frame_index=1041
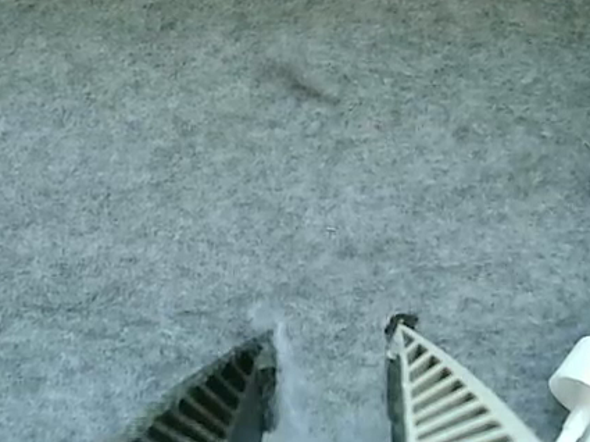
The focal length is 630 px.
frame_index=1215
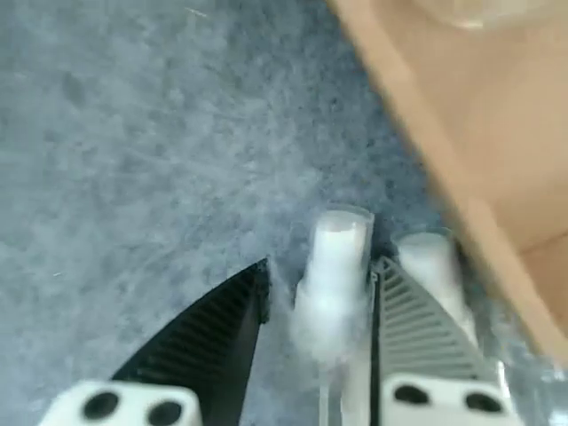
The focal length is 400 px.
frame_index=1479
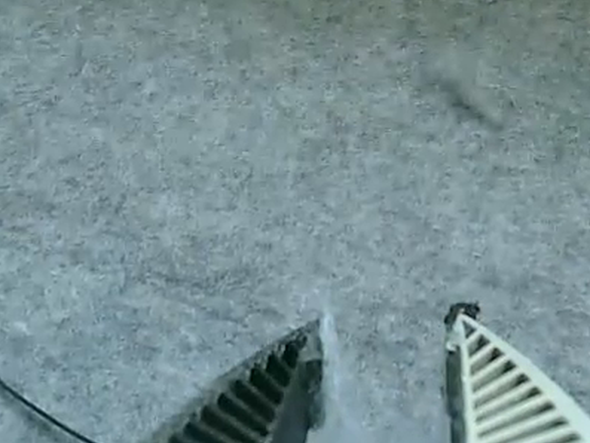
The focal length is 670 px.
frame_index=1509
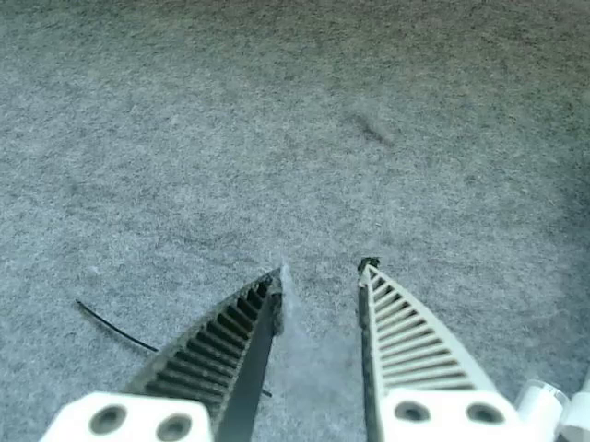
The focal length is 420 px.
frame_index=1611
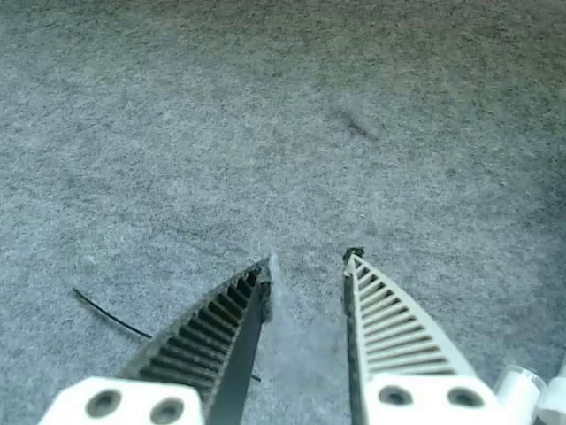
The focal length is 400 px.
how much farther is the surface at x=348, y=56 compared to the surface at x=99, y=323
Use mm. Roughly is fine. 94 millimeters
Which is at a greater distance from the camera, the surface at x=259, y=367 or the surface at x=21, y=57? The surface at x=21, y=57
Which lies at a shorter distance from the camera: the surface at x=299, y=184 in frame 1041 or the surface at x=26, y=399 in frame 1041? The surface at x=26, y=399 in frame 1041
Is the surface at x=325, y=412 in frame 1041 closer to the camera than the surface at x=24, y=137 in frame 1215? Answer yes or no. No
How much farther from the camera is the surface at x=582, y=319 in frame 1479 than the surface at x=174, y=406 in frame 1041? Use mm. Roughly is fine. 101 millimeters
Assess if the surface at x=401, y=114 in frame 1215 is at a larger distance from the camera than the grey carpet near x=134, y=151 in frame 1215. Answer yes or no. No
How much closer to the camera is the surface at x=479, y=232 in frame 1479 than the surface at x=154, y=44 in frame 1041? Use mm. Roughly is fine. 49 millimeters
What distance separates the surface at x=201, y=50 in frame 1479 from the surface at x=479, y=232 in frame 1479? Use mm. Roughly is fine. 140 millimeters
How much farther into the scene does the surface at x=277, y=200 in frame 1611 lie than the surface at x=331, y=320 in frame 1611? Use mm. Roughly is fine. 36 millimeters
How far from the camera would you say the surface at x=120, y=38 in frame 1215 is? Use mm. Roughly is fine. 112 millimeters
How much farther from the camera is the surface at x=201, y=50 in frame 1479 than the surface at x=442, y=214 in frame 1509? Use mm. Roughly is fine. 58 millimeters
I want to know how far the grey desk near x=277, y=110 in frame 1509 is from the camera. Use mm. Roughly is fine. 272 millimeters
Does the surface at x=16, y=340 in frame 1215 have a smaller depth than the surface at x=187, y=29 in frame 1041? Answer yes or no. Yes
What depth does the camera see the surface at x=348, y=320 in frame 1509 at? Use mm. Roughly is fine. 201 millimeters
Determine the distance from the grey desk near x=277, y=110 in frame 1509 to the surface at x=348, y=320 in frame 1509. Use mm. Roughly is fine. 145 millimeters
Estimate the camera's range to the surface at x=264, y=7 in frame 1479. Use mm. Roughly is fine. 298 millimeters
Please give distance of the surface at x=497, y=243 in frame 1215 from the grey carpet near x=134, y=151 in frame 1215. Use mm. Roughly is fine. 100 millimeters
